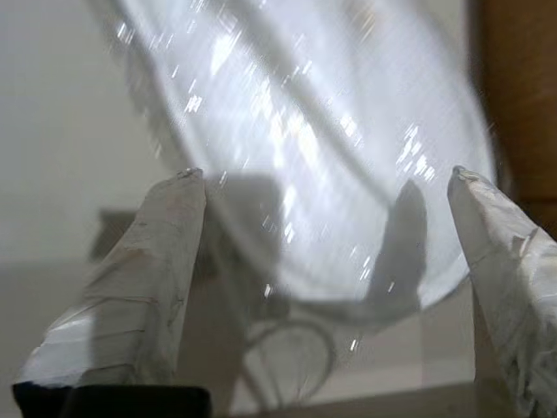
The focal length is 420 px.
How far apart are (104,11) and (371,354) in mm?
379

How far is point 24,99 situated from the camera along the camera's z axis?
33.9cm

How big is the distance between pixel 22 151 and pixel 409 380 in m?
0.398

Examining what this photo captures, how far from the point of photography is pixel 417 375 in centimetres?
39.8

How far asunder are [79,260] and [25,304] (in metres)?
0.057

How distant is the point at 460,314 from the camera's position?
0.397 m

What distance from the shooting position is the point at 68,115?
344mm

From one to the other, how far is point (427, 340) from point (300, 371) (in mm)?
126

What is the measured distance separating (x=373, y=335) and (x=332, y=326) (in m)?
0.040

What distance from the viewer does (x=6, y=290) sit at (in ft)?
1.152

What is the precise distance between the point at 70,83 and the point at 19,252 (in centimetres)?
14.5

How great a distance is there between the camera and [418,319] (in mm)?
395

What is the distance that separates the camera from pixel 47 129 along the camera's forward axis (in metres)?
0.343

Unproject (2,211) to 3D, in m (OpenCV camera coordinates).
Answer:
(-0.224, 0.002, 0.346)

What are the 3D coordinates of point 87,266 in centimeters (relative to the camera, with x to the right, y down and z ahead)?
(-16.0, 4.8, 35.7)

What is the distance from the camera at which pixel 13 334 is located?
0.354 m

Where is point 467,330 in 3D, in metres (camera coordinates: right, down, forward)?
(0.185, 0.118, 0.399)

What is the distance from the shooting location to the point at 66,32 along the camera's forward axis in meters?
0.338
